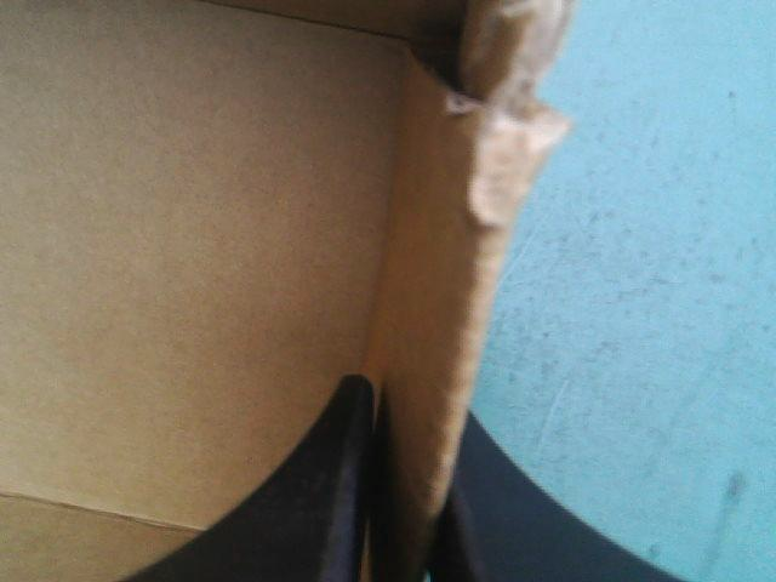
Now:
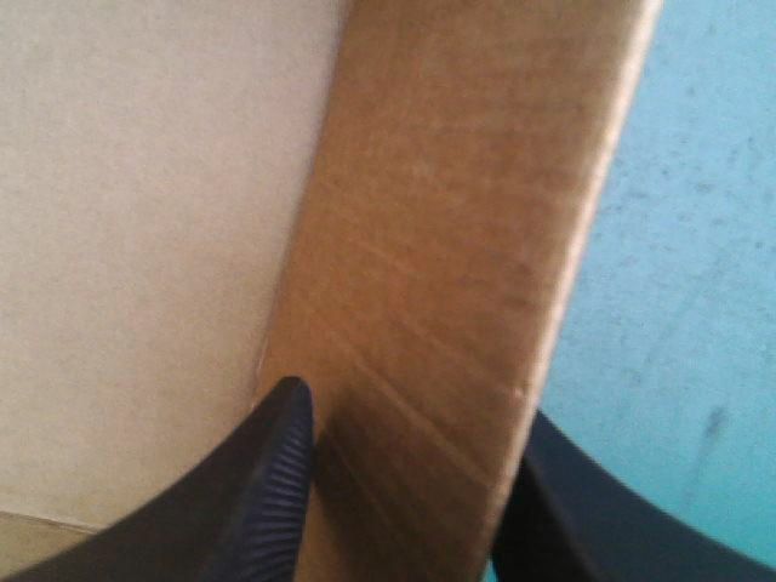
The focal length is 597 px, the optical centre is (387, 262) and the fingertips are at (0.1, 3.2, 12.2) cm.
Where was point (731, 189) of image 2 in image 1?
[740, 280]
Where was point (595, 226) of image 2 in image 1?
[624, 303]
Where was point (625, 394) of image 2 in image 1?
[652, 452]
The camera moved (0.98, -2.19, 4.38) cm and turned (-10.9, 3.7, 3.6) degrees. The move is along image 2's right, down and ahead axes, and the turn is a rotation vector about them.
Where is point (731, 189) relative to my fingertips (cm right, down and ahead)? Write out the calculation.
Match in image 1: (740, 280)
Lens distortion: small
Without the rotation = (740, 280) rotated by (10.9, -3.7, -3.6) degrees = (692, 146)
Parallax in y = 146 − 189 = -43 px
Pixels from centre = 146 − 262 = -116 px
Depth = (focal length × move down − pixels from centre × move ahead) / parallax = (597 × (-2.19) − (-116) × 4.38) / (-43) = (-1307.43 − (-508.08)) / (-43) = -799.35 / (-43) = 18.6 cm
Right of the camera = (x − centre x) × depth / focal length = (731 − 387) × 18.6 / 597 = 10.7 cm
Down from the camera = (y − centre y) × depth / focal length = (189 − 262) × 18.6 / 597 = -2.3 cm
Offset = (right, down, depth) − fingertips = (10.7, -2.3, 18.6) − (0.1, 3.2, 12.2) = (10.6, -5.5, 6.4) cm
Between the fingers? no
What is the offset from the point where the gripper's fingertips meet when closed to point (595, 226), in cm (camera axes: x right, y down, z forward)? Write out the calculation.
Match in image 1: (624, 303)
Lens distortion: small
Without the rotation = (624, 303) rotated by (10.9, -3.7, -3.6) degrees = (580, 176)
Parallax in y = 176 − 226 = -50 px
Pixels from centre = 176 − 262 = -86 px
Depth = (focal length × move down − pixels from centre × move ahead) / parallax = (597 × (-2.19) − (-86) × 4.38) / (-50) = (-1307.43 − (-376.68)) / (-50) = -930.75 / (-50) = 18.6 cm
Right of the camera = (x − centre x) × depth / focal length = (595 − 387) × 18.6 / 597 = 6.5 cm
Down from the camera = (y − centre y) × depth / focal length = (226 − 262) × 18.6 / 597 = -1.1 cm
Offset = (right, down, depth) − fingertips = (6.5, -1.1, 18.6) − (0.1, 3.2, 12.2) = (6.4, -4.3, 6.4) cm
Between the fingers? no
